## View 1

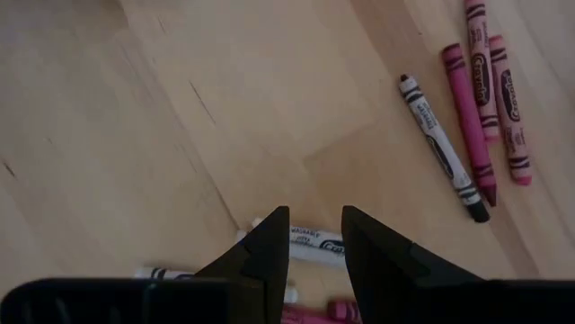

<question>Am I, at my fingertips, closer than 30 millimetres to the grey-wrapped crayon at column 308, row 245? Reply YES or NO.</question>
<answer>NO</answer>
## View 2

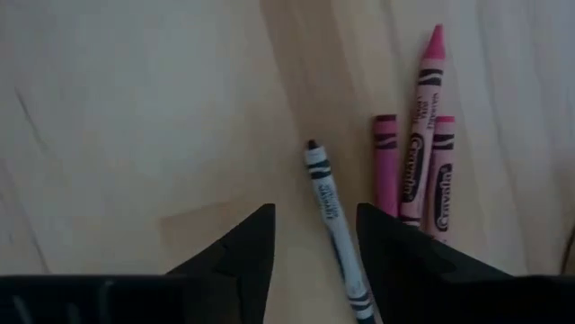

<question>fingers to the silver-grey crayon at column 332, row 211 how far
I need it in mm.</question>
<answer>13 millimetres</answer>
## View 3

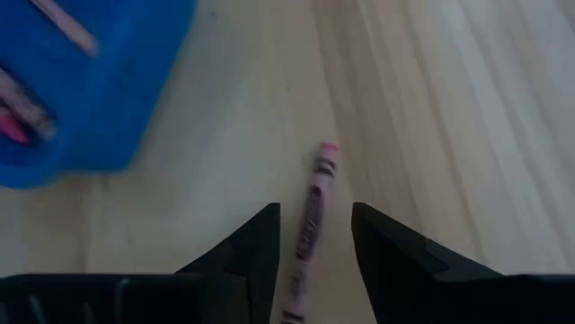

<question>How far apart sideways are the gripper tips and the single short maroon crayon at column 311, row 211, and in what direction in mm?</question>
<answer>left by 2 millimetres</answer>
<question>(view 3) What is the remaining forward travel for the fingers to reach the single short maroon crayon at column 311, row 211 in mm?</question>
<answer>12 millimetres</answer>
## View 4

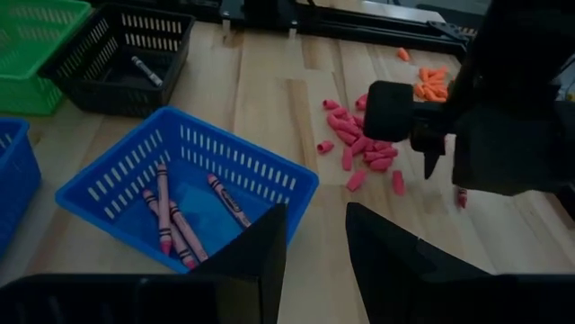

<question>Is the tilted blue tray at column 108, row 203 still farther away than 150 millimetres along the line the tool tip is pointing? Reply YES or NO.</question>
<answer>NO</answer>
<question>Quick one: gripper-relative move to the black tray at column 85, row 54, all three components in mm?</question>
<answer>left by 239 millimetres, up by 56 millimetres, forward by 246 millimetres</answer>
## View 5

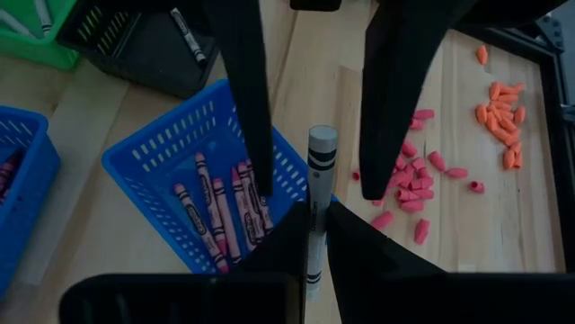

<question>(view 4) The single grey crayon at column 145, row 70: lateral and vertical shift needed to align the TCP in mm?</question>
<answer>left by 190 millimetres, up by 37 millimetres</answer>
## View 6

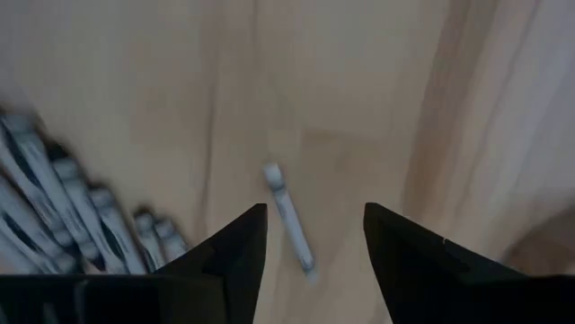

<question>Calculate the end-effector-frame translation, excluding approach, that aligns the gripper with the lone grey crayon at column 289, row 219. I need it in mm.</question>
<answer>left by 11 millimetres, down by 37 millimetres</answer>
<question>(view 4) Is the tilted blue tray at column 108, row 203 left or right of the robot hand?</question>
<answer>left</answer>
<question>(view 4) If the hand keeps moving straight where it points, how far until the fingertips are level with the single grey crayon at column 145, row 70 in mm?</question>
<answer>278 millimetres</answer>
